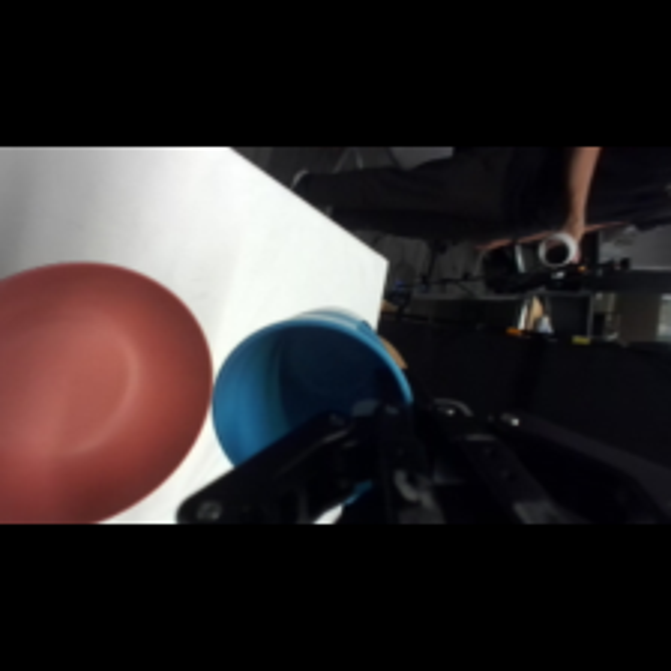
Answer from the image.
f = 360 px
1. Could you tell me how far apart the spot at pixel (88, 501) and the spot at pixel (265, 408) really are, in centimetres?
Around 17.6 centimetres.
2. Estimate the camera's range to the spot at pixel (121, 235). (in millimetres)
I'd estimate 295 millimetres.
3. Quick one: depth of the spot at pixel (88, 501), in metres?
Approximately 0.250 metres.
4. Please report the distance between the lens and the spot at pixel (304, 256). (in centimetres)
Roughly 46.7 centimetres from the viewpoint.
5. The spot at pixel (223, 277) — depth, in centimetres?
I'd say 37.6 centimetres.
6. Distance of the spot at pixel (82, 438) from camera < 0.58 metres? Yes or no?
yes
